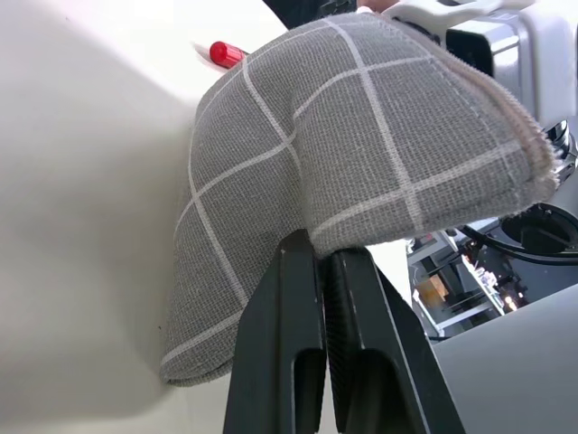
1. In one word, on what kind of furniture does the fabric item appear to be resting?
Table
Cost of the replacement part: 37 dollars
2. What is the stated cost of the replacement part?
The replacement part costs 37 dollars.
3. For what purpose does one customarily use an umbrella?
An umbrella is customarily used to stay dry in the rain.
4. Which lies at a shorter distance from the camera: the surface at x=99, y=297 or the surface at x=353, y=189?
The surface at x=353, y=189.
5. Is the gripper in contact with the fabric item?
Yes, it is.
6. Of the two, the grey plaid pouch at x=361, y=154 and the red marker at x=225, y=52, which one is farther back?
The red marker.
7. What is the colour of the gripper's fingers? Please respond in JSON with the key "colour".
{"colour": "black"}
